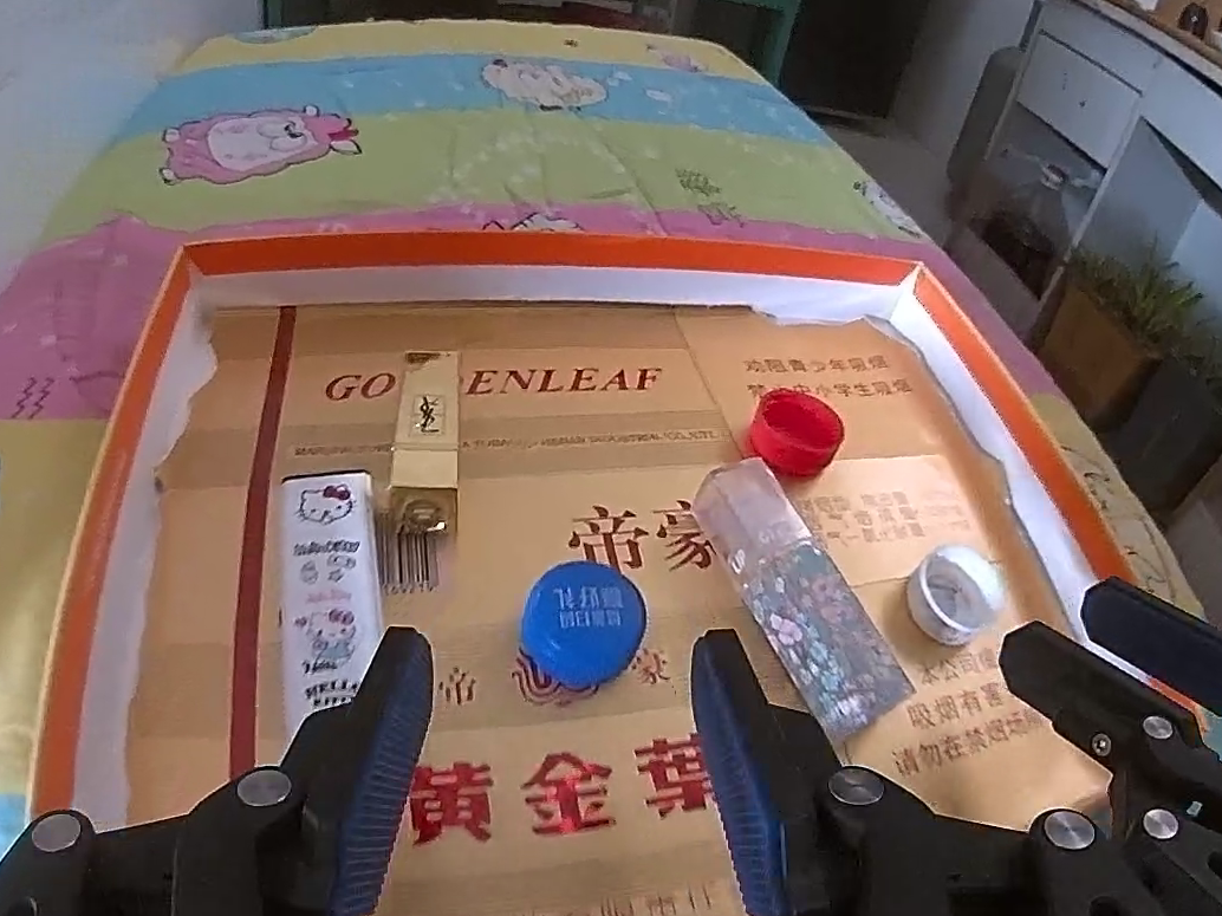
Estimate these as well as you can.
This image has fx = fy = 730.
To carry something from the red cap at 793,429 over to the blue cap at 583,621, which direction in the camera image does the arm travel, left or right? Left.
If a robot told to pick up whichever of the red cap at 793,429 or the blue cap at 583,621 is on the left grabbed the wrong one, which did it grab? The red cap.
